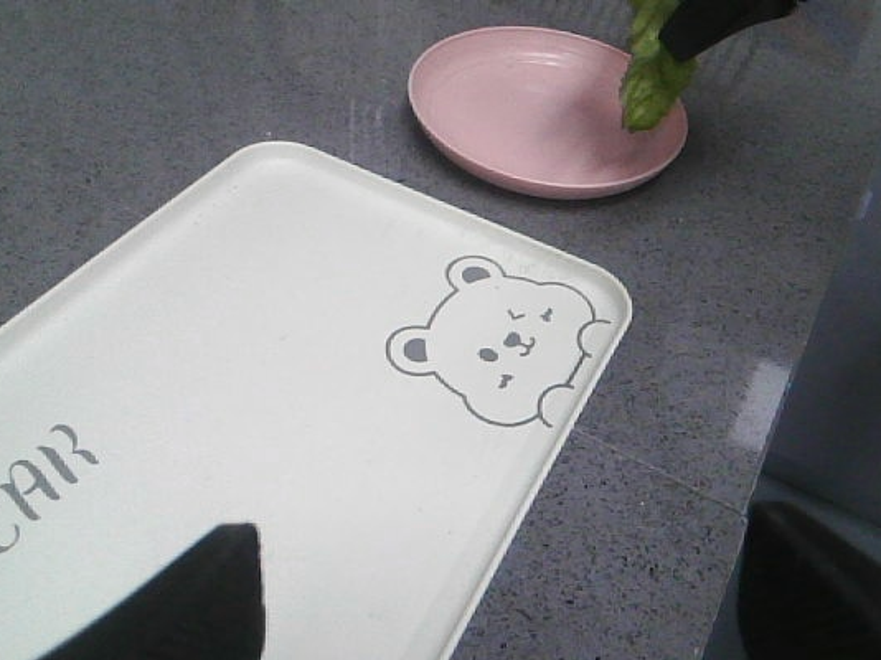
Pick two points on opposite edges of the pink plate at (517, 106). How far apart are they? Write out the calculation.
Actual span ≈ 19.3 cm
Endpoints: (409, 85), (684, 140)
Span in pixels = √((684 − 409)² + (140 − 85)²) = 280 px
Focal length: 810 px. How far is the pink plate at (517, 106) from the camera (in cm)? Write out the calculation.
Distance = focal length × actual span ÷ span in pixels = 810 × 19.3 ÷ 280 = 55.8 cm
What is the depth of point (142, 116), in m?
0.549
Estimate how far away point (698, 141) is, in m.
0.609
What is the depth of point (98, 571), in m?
0.336
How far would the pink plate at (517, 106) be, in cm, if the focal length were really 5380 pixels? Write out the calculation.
Distance = focal length × actual span ÷ span in pixels = 5380 × 19.3 ÷ 280 = 370.8 cm
